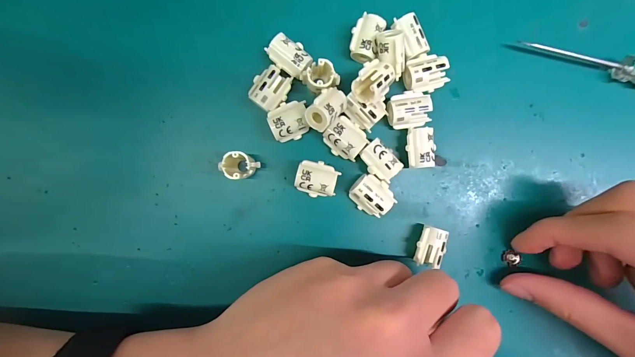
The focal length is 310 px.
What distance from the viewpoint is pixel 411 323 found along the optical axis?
4.38 inches

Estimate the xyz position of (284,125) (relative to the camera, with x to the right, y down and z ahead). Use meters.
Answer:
(-0.017, -0.028, 0.161)

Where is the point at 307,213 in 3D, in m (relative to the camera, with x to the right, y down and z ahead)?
(-0.006, 0.020, 0.176)

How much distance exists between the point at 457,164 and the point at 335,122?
78 millimetres

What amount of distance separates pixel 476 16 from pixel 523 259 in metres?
0.15

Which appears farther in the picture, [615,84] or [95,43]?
[95,43]

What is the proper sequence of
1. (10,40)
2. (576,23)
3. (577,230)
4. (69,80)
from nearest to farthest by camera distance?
(577,230) → (576,23) → (10,40) → (69,80)

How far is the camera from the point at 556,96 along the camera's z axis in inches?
7.13

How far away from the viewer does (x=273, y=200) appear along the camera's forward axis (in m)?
0.17

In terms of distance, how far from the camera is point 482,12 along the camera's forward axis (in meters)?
0.18

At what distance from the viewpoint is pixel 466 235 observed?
7.10 inches

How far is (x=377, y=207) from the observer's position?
0.16 metres

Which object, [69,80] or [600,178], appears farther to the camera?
[69,80]

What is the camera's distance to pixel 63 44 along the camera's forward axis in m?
0.24

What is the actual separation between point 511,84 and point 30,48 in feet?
1.07

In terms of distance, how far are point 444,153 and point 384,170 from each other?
0.04 meters

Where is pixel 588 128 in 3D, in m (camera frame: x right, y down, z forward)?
(0.163, -0.030, 0.183)

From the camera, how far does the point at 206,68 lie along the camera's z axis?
0.34m

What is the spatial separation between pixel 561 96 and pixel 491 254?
102mm

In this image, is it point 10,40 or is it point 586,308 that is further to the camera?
point 10,40

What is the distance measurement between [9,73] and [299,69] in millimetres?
201

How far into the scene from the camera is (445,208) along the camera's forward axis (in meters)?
0.18

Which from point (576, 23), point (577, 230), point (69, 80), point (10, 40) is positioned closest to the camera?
point (577, 230)
